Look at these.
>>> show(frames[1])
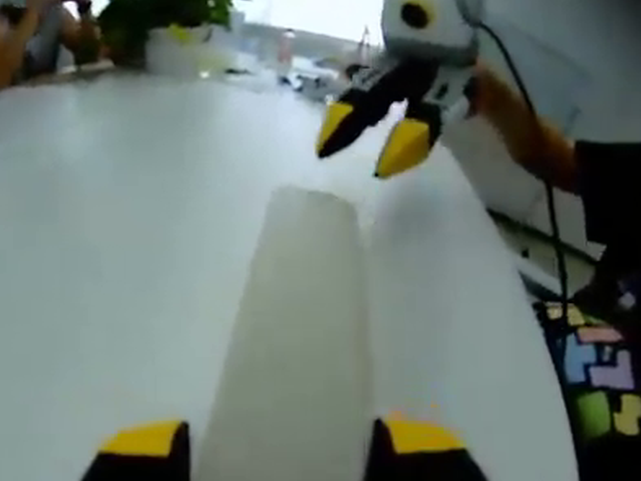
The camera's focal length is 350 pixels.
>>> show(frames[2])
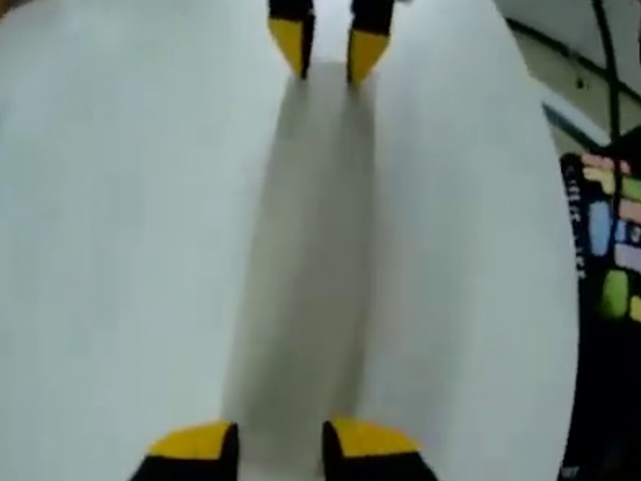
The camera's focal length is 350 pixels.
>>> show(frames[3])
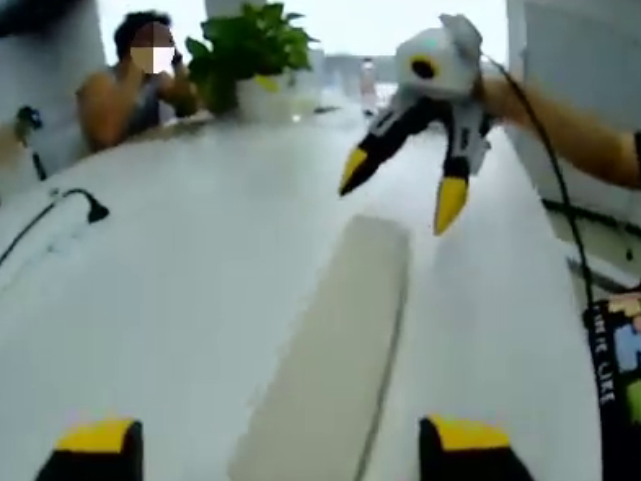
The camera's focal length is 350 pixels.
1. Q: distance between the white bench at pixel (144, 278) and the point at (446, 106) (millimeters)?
333
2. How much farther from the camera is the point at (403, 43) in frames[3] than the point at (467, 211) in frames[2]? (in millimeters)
68
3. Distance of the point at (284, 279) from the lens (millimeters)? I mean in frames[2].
144
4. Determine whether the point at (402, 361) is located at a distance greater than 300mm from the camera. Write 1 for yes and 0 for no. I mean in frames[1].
0
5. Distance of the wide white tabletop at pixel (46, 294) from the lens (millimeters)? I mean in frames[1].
142
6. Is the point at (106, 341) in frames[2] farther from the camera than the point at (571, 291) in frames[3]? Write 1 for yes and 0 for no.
0
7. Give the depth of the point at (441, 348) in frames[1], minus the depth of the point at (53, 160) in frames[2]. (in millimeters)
-29
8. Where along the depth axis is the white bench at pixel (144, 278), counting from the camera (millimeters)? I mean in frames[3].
293
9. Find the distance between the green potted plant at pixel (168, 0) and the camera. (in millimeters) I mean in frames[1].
635
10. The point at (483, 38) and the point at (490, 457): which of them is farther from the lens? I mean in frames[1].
point at (483, 38)
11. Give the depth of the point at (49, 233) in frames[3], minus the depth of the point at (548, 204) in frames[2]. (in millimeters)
207
